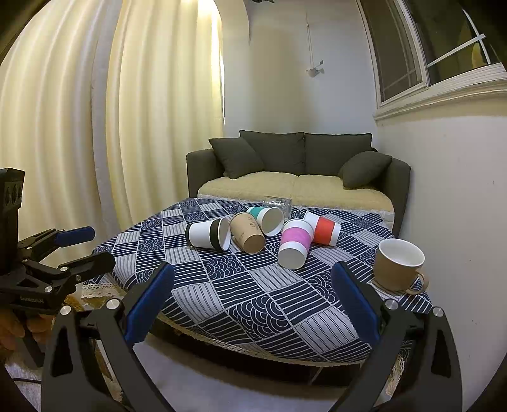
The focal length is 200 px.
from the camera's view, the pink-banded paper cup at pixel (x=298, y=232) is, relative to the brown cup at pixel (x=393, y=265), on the left.
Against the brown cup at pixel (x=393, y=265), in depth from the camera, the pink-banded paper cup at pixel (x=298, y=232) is farther.
